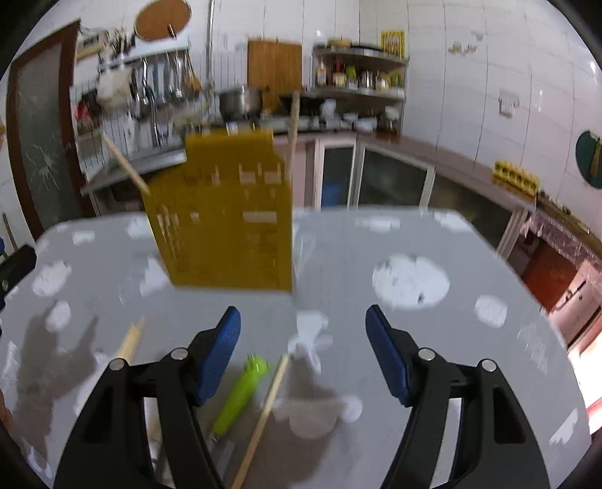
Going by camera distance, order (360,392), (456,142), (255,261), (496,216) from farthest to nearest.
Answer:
(456,142) > (496,216) > (255,261) > (360,392)

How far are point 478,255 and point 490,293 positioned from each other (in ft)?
0.314

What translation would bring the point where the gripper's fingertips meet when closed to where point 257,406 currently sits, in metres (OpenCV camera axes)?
(-0.038, 0.094, 0.026)

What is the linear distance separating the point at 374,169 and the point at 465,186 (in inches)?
23.55

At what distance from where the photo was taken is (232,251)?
22.7cm

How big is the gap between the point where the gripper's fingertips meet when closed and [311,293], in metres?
0.134

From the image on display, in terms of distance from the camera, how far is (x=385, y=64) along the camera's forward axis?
4.317 feet

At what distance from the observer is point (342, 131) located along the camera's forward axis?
4.318ft

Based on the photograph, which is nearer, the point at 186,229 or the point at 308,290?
the point at 186,229

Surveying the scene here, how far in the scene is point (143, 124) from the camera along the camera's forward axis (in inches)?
40.43

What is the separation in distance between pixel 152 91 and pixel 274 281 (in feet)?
4.446

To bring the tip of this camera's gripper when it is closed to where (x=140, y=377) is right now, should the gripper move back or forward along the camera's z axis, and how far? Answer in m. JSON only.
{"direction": "back", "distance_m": 0.070}

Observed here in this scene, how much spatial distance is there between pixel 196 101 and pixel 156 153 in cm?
48.8

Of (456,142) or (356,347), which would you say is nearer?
(356,347)

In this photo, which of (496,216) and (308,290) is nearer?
(308,290)

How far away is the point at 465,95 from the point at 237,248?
1743 millimetres

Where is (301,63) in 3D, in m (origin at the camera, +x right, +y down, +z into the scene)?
(0.001, -1.410, 1.365)

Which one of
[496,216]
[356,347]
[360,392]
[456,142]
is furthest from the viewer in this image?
[456,142]

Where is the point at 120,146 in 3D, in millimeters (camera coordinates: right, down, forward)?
(-1130, -628, 1015)

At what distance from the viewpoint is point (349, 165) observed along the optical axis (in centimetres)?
141.5

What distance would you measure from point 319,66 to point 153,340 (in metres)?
1.986

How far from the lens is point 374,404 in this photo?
6.13 inches

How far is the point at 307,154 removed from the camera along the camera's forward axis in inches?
49.49

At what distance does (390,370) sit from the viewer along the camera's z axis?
7.6 cm

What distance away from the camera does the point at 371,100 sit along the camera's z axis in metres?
1.598

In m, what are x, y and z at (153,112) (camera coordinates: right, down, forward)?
(-0.857, -0.778, 0.964)

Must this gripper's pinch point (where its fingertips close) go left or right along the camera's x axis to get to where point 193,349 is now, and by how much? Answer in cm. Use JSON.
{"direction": "left", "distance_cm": 4.4}
